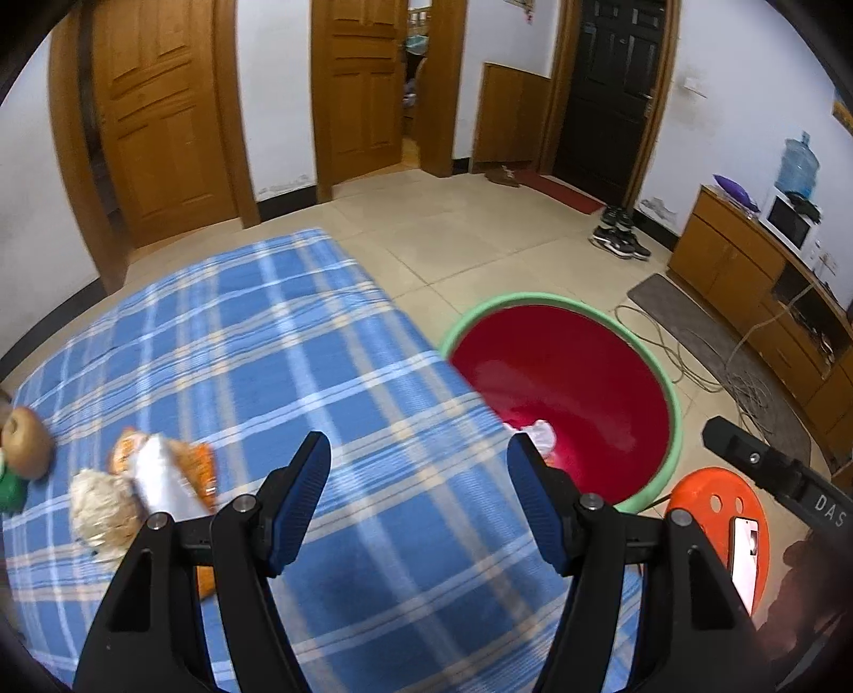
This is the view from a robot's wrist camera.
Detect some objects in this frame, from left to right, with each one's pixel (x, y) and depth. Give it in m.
1. orange snack bag: [196, 462]; 0.170 m
2. crumpled white plastic bag: [542, 435]; 0.451 m
3. black sneaker: [609, 240]; 1.509 m
4. black sneaker: [610, 217]; 1.795 m
5. red plastic basin: [611, 416]; 0.350 m
6. black sneaker: [625, 220]; 1.792 m
7. black sneaker: [640, 252]; 1.506 m

